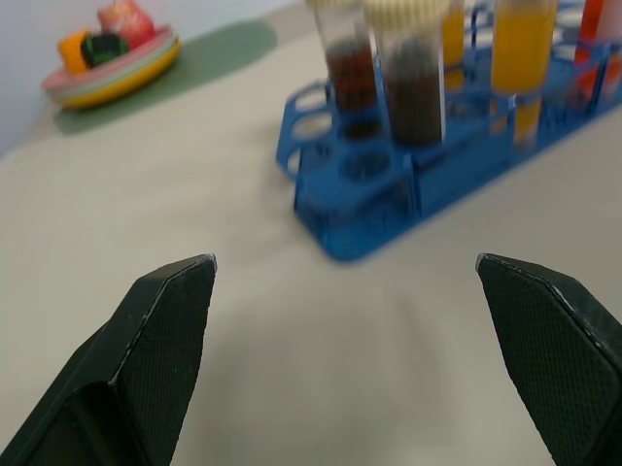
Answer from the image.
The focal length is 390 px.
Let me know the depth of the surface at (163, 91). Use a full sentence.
The depth of the surface at (163, 91) is 49.4 cm.
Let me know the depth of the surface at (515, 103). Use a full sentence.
The depth of the surface at (515, 103) is 20.2 cm.
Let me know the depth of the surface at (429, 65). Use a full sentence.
The depth of the surface at (429, 65) is 16.4 cm.
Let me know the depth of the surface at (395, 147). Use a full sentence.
The depth of the surface at (395, 147) is 20.0 cm.
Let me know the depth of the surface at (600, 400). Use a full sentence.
The depth of the surface at (600, 400) is 6.0 cm.
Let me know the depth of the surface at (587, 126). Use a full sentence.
The depth of the surface at (587, 126) is 24.1 cm.
